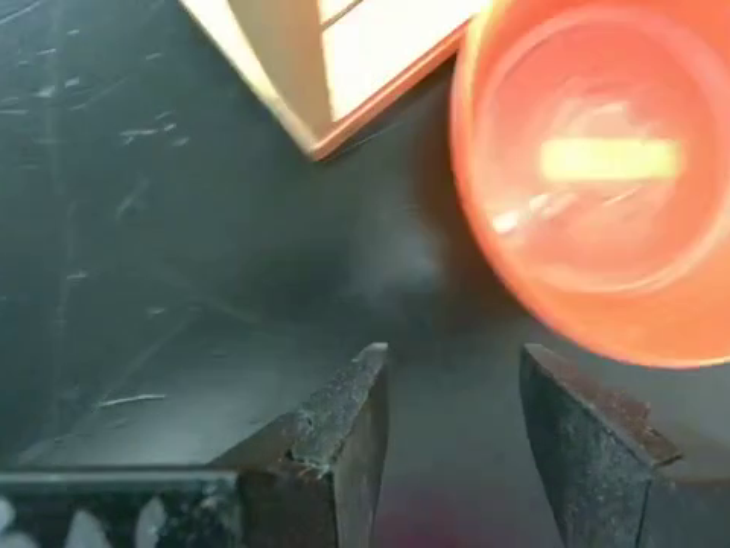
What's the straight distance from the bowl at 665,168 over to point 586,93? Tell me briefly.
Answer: Roughly 1.3 inches in a straight line.
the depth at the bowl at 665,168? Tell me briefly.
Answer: 5.7 inches.
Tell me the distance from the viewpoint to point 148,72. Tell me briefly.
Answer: About 6.1 inches.
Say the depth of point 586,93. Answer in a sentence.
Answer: It's 5.7 inches away.
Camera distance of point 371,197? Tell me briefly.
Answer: Looks like 6.4 inches.
